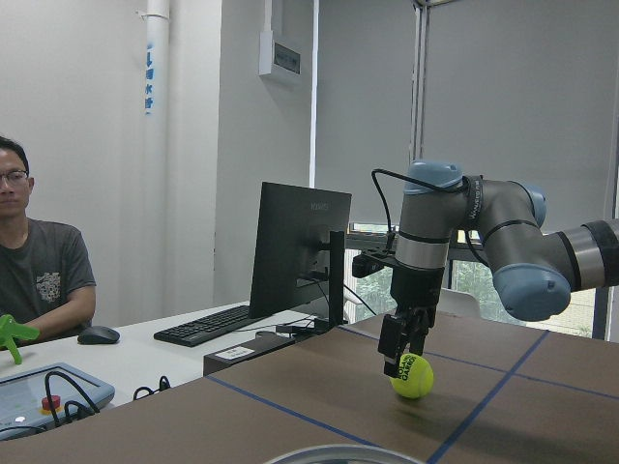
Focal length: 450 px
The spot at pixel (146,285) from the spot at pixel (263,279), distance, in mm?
1714
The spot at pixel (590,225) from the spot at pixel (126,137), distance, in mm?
2605
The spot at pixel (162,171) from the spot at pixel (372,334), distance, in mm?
1873
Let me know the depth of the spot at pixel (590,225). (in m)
0.545
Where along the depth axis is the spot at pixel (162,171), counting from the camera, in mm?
2529
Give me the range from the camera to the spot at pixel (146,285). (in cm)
253.6
